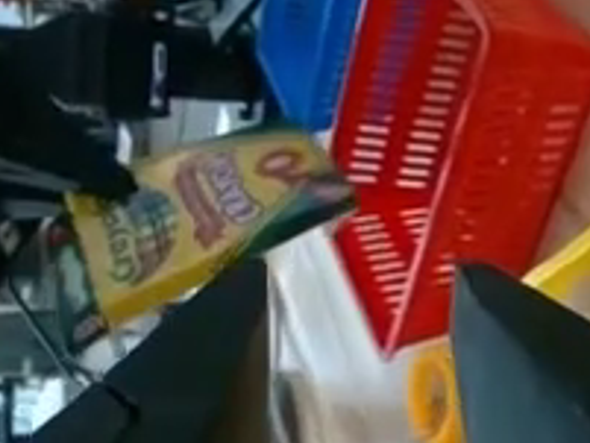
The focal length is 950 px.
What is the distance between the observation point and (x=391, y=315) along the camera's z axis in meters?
0.42

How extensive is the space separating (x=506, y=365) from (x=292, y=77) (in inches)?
19.74

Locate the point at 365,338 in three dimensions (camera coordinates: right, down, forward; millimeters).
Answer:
(45, 74, 616)

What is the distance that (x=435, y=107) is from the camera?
44.5 centimetres

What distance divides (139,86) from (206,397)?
63.5 cm

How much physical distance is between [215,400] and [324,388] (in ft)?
2.09

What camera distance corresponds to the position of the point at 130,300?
0.33 meters

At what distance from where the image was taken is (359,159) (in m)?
0.46

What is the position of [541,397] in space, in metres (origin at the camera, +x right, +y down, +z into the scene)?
(0.021, 0.015, 0.082)

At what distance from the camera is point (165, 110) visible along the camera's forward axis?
2.306 feet

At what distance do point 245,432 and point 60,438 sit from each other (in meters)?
0.01

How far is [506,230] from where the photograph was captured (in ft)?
1.21

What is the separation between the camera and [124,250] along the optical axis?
0.35 meters

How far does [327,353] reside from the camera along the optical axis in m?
0.69

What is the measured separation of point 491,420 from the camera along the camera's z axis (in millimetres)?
96

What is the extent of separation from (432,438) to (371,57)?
0.625 ft

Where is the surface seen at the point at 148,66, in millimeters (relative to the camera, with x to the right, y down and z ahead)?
(-107, -114, 690)
